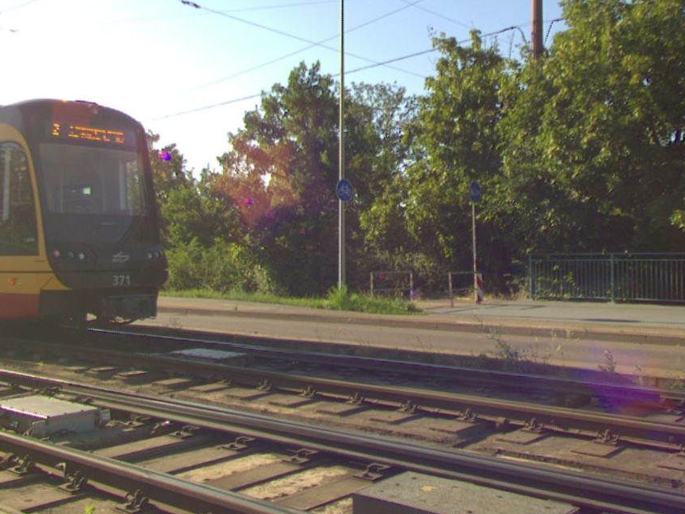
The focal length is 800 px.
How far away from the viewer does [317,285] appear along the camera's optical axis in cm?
3001

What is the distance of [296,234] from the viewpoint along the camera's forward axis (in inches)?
1160

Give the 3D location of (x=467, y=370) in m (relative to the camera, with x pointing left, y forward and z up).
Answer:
(-1.46, 9.50, -1.29)

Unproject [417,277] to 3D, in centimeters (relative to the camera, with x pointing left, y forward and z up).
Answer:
(-245, 2645, -66)

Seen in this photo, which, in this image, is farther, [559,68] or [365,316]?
[559,68]

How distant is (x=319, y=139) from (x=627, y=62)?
48.5 feet

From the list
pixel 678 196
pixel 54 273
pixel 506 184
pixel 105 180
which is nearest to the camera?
pixel 54 273

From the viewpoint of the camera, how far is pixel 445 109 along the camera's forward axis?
25685 mm

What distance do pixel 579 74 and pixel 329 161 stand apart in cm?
1363

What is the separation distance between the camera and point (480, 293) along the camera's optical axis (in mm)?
22018

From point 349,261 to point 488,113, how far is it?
7348 millimetres

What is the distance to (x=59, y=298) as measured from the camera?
1035 cm

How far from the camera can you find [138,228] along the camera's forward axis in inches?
431

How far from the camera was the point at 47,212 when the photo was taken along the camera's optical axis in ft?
36.0

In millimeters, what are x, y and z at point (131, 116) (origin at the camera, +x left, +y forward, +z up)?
(2968, 11191, 1911)

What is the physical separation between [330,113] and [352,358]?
23038mm

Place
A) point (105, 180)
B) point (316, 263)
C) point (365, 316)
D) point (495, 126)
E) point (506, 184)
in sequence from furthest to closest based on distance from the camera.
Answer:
point (316, 263) → point (495, 126) → point (506, 184) → point (365, 316) → point (105, 180)

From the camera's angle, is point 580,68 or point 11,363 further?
point 580,68

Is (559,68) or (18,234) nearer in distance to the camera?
(18,234)

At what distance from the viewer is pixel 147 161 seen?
12.6 metres

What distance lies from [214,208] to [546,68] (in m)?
16.2

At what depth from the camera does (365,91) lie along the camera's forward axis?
55.1 meters

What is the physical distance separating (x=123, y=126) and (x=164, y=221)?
4.81 feet
